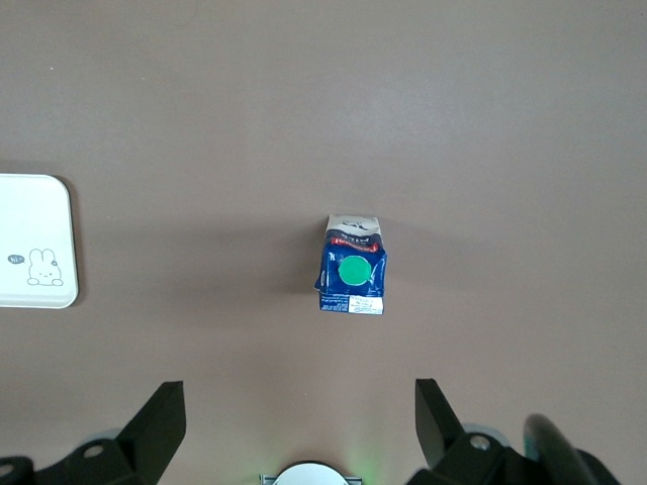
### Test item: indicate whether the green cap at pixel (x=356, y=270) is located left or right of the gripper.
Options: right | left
right

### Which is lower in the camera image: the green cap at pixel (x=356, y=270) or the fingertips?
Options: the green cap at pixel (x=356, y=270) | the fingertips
the fingertips

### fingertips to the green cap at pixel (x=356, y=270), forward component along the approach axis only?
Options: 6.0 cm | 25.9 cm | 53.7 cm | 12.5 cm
25.9 cm

